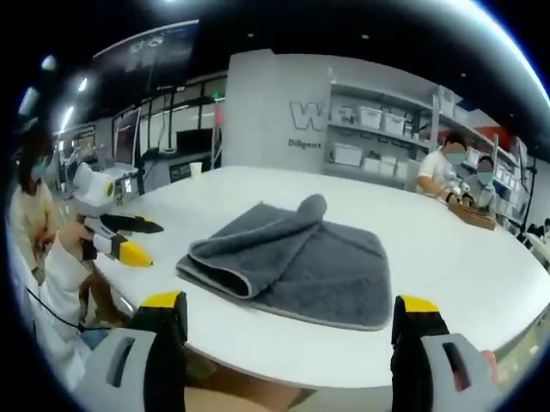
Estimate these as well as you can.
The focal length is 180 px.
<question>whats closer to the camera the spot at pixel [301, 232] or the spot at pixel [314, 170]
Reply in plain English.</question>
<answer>That's the spot at pixel [301, 232].</answer>
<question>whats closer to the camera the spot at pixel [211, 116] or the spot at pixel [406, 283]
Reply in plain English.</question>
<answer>That's the spot at pixel [406, 283].</answer>
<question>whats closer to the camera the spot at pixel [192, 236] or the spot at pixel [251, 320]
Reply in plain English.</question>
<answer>That's the spot at pixel [251, 320].</answer>
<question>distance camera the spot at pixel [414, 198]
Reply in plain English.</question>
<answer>Roughly 93.8 cm.</answer>
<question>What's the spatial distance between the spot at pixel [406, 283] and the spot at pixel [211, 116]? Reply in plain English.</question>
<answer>They're about 403.3 cm apart.</answer>
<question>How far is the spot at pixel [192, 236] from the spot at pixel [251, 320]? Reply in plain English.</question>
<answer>About 26.3 cm, straight-line.</answer>
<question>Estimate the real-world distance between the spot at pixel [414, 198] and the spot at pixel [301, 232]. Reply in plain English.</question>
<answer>It comes to 94.5 cm.</answer>
